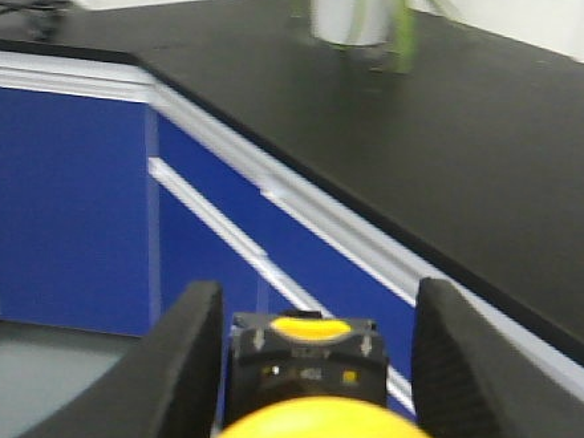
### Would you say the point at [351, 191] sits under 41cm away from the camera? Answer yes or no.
no

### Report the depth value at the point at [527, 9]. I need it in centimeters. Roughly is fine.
Its depth is about 126cm.

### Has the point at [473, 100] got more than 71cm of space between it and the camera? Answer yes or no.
yes

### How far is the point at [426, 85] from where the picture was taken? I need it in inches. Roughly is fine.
41in from the camera.

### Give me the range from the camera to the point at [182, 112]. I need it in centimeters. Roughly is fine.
I'd say 108cm.

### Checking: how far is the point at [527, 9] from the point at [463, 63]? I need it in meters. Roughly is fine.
It's about 0.24m.

